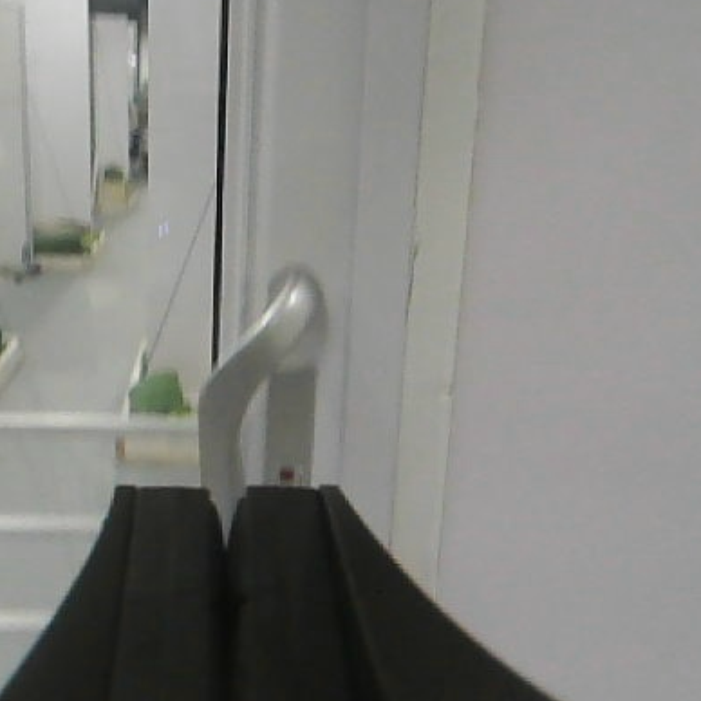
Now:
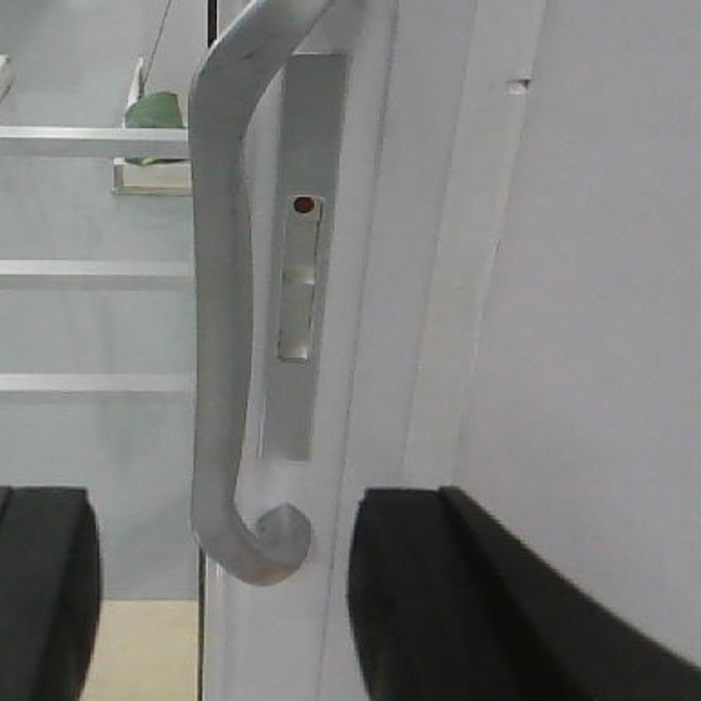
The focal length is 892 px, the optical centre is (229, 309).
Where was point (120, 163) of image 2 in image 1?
[146, 441]
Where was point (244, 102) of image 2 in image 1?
[241, 403]
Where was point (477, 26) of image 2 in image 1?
[406, 352]
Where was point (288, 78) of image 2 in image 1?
[271, 386]
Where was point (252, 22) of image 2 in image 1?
[245, 353]
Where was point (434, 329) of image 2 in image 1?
hidden
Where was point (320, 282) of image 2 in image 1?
hidden
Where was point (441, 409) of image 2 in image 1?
hidden
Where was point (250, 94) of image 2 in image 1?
[244, 398]
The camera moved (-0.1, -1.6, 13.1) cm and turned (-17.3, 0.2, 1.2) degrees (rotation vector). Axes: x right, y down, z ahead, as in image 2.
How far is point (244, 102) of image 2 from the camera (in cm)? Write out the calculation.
Same point in image 1: (241, 403)
Lens distortion: small
Without the rotation = (241, 403) rotated by (17.3, -0.2, -1.2) degrees = (237, 131)
Disparity in y = 131 - 102 = 29 px
Pixels from centre = 131 - 309 = -178 px
Depth = (focal length * move down - pixels from centre * move ahead) / disparity = (892 * (-1.6) - (-178) * 13.1) / 29 = (-1427.2 - (-2331.8)) / 29 = 904.6 / 29 = 31.2 cm
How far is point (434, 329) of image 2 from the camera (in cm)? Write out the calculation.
Same point in image 1: hidden, so can't triangulate
Depth ~ 41.7 cm
